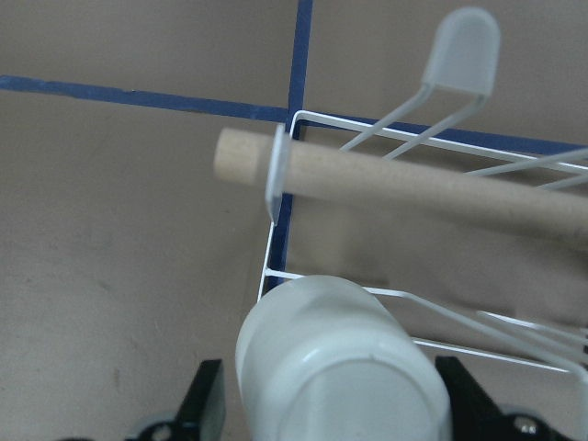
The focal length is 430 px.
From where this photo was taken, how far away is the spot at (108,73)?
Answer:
28.3 centimetres
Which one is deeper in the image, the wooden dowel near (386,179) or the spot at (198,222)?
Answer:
the spot at (198,222)
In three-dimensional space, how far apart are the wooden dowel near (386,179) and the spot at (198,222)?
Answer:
19.2 centimetres
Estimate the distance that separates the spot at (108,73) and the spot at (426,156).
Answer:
21.7 centimetres
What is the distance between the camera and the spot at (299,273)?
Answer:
27.5 centimetres
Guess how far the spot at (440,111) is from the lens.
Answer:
28.5 centimetres
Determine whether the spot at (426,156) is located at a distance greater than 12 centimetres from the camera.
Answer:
yep
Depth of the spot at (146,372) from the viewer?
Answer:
26.9 centimetres
